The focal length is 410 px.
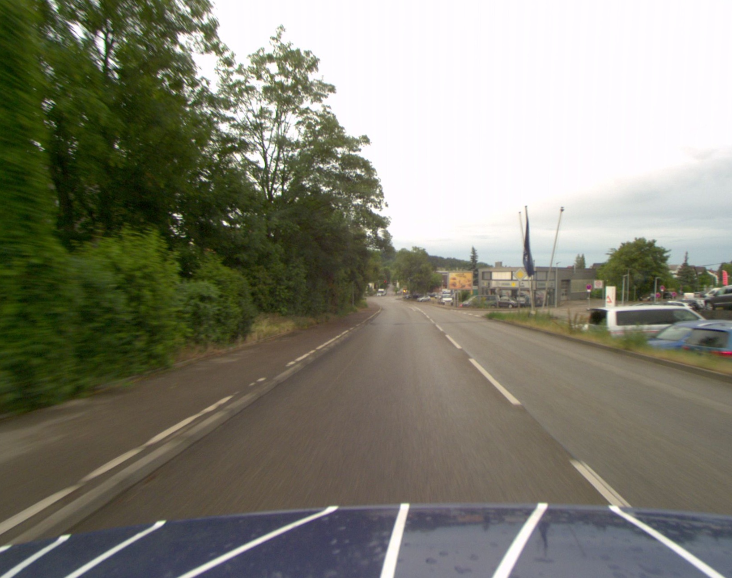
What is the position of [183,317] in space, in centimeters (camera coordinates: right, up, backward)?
(-399, -63, -947)

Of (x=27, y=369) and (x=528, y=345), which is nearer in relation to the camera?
(x=27, y=369)

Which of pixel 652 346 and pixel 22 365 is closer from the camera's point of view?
pixel 22 365

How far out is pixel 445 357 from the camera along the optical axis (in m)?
10.1

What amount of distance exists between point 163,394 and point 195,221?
1151 cm

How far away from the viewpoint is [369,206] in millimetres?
21759

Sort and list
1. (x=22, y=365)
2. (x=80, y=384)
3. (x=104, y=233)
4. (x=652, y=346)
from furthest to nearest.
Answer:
(x=104, y=233) > (x=652, y=346) > (x=80, y=384) > (x=22, y=365)

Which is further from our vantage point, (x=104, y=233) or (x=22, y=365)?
(x=104, y=233)

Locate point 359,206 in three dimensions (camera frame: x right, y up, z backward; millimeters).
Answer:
(-223, 4036, -20245)

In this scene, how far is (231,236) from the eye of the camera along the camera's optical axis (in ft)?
54.4

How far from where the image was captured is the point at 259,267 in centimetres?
1866

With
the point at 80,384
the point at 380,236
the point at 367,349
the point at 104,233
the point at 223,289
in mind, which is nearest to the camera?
the point at 80,384

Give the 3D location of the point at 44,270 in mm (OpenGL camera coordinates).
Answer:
(-4014, 227, -5586)

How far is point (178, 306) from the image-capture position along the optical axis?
34.0ft

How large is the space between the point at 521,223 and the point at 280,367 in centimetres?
2104

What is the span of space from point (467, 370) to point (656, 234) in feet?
276

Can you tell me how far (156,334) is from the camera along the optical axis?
28.2 ft

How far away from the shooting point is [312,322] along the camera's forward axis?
20.6 metres

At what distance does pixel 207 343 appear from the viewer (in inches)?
421

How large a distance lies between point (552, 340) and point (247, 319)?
9582 mm

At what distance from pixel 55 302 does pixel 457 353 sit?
27.5 feet

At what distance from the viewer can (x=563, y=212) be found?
933 inches

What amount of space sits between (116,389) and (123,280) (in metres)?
1.91
